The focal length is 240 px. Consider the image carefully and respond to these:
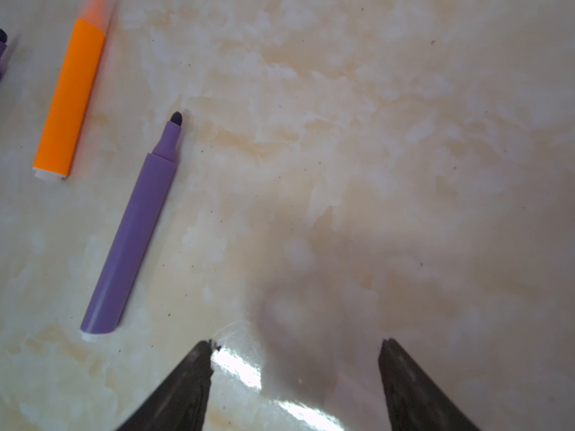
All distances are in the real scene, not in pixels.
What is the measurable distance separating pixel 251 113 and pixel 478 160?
0.375 feet

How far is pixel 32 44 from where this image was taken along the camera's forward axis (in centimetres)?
18.7

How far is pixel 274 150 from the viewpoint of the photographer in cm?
13.0

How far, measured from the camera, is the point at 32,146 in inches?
6.84

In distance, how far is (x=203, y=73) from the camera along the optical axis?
147 millimetres

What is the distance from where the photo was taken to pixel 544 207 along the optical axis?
9.8 centimetres

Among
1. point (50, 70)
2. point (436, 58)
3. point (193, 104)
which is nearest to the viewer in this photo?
point (436, 58)

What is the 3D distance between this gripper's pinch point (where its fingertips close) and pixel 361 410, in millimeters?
44

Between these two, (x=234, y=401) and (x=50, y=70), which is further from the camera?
(x=50, y=70)

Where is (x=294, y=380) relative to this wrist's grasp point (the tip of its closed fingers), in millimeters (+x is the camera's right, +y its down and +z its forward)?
(2, 22, 19)

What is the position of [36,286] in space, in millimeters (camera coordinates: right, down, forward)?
(-159, 42, 157)

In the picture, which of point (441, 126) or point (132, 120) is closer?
point (441, 126)

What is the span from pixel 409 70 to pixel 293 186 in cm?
7.9

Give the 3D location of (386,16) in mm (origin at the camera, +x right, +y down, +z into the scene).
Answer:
(51, -97, 124)

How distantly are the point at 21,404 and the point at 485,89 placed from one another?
30.1cm

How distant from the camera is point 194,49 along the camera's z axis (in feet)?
0.49

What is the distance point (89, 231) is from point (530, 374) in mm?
233

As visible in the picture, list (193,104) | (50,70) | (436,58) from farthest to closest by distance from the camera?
(50,70), (193,104), (436,58)

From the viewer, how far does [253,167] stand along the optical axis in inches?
5.18

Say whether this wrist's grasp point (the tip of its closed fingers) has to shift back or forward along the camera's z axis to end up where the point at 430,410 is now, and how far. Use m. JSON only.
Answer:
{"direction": "back", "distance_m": 0.034}

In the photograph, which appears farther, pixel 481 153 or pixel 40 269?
pixel 40 269

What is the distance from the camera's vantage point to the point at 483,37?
0.11 meters

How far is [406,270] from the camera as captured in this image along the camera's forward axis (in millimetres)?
107

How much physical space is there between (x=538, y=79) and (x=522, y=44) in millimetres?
17

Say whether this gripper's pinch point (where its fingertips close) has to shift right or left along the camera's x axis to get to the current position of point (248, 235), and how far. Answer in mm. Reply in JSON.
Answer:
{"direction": "left", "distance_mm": 22}

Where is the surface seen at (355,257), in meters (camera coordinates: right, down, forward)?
(0.033, 0.019, 0.113)

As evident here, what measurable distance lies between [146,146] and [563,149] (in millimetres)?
210
